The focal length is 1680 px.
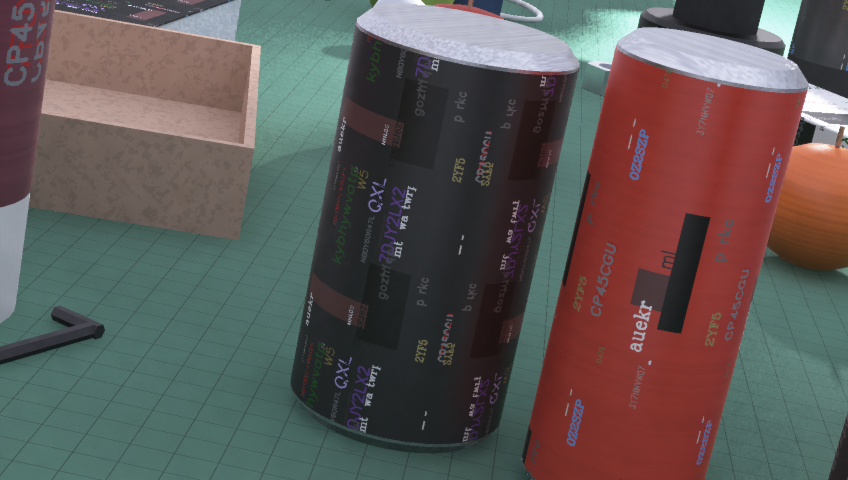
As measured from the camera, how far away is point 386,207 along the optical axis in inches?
18.51

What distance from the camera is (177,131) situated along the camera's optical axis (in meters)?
0.78

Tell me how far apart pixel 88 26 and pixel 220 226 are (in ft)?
0.71

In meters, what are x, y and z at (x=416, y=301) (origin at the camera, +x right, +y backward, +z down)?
(-0.002, -0.474, 0.017)

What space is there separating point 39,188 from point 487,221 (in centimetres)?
23.7

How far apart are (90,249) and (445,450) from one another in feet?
0.59

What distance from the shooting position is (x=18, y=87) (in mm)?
498

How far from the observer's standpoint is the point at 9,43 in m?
0.49

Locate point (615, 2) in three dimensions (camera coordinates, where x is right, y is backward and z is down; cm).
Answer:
(17.7, -155.1, -22.0)

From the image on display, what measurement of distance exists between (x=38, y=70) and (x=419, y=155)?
0.415ft

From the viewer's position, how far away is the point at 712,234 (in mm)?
444

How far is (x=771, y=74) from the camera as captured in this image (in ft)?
1.44

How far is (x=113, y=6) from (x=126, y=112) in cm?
11.4

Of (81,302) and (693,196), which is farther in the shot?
(81,302)

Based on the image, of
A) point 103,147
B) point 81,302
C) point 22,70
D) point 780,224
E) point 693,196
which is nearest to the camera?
point 693,196

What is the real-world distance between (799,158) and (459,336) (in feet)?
1.08

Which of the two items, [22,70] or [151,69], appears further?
[151,69]

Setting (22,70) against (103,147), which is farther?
(103,147)

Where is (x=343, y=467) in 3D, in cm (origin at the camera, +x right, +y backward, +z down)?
(-2.3, -47.4, 6.4)

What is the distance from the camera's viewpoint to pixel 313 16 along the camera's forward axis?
1.17 meters

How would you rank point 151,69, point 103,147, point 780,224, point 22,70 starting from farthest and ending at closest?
point 151,69 > point 780,224 > point 103,147 > point 22,70

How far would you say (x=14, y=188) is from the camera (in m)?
0.51

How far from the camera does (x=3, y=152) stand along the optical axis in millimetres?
501
